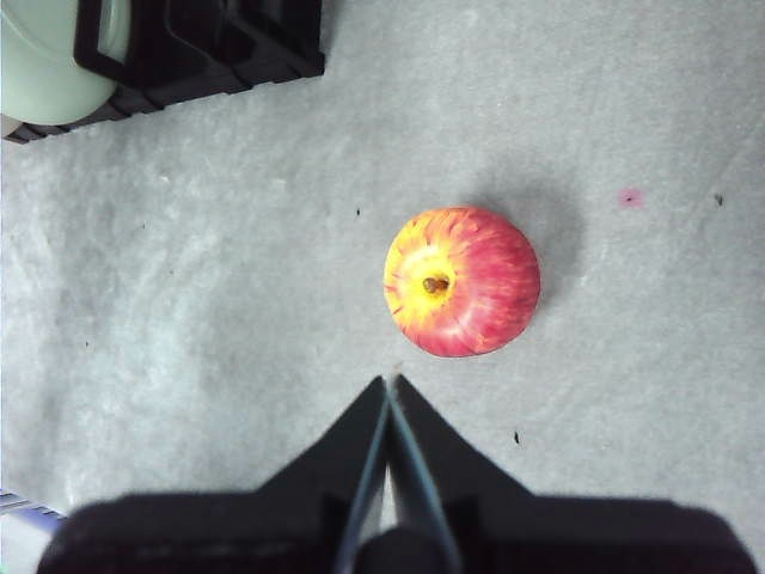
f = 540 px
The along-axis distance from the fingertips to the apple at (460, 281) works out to 10.6cm.
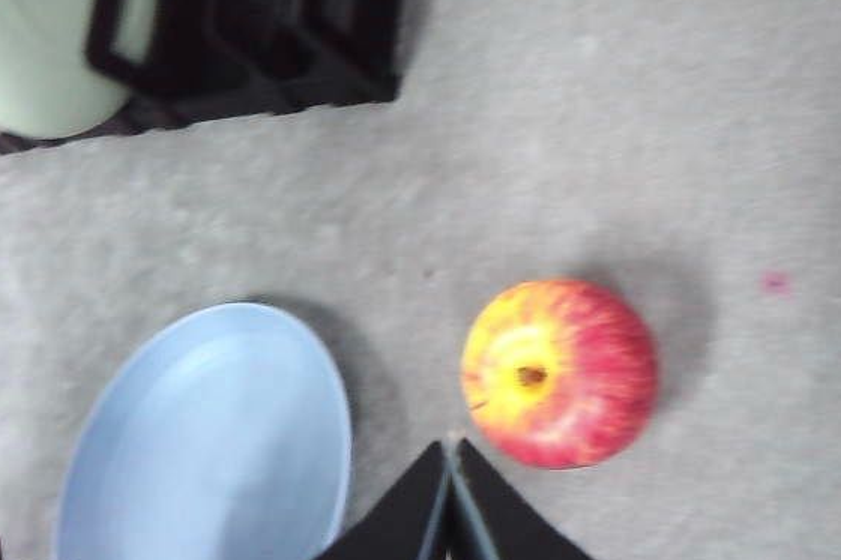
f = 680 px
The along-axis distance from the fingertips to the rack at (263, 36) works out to 29.7cm.
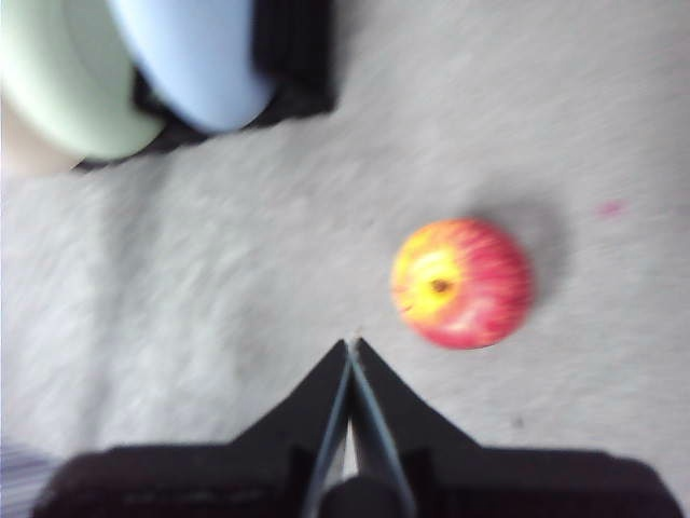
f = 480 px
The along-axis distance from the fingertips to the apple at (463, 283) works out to 11.0cm.
